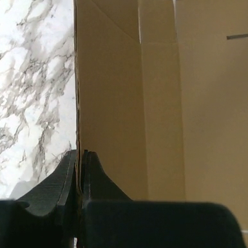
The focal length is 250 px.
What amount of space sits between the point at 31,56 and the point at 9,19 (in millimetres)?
90

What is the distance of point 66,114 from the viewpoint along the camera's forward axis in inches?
16.54

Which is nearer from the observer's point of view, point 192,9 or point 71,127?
point 192,9

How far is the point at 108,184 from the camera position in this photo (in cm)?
9.3

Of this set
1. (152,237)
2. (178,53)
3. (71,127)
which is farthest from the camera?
(71,127)

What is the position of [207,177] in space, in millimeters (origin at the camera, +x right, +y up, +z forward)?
(108, -70, 346)

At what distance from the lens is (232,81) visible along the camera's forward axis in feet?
1.144

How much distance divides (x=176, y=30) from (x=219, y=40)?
0.059 m

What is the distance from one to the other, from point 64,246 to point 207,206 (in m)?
0.044

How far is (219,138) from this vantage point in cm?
34.7

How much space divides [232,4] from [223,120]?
0.157 metres

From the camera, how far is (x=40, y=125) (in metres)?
0.430

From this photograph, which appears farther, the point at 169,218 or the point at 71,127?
the point at 71,127

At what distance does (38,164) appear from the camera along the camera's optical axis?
430 mm

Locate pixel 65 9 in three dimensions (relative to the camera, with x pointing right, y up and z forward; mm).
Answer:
(-101, 197, 426)

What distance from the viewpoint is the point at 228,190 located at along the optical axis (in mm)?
344

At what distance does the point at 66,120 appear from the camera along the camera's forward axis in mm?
420
